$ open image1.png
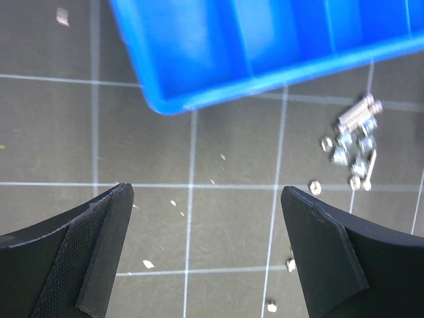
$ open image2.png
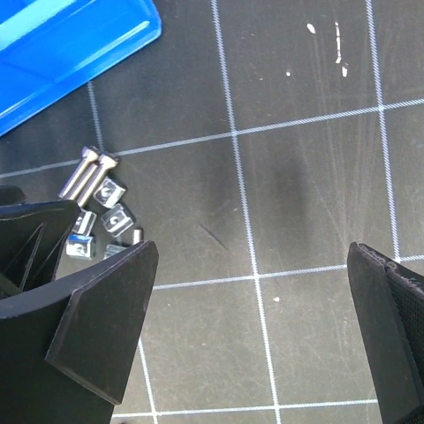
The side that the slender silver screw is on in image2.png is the left.
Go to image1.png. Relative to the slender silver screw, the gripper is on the left.
